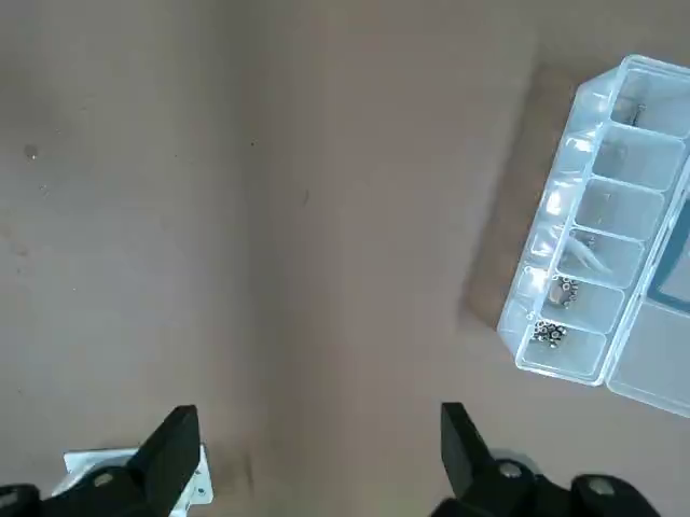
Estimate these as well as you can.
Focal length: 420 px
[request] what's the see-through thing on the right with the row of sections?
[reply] It's a plastic compartment box for small parts.
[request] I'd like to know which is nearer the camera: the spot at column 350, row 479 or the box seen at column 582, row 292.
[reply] The box seen at column 582, row 292
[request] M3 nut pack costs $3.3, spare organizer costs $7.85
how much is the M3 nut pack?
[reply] The M3 nut pack costs $3.3.
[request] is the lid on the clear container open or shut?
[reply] Open
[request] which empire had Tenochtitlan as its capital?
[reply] Tenochtitlan was the capital of the Aztec Empire.
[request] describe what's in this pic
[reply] A clear compartment organizer with small metal parts sits open on a plain brownish surface, with black gripper fingers and part of a white bracket-like piece at the bottom edge.
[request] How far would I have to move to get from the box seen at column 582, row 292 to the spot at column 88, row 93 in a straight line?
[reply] 67.5 cm
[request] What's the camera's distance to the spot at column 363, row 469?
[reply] 64.1 cm
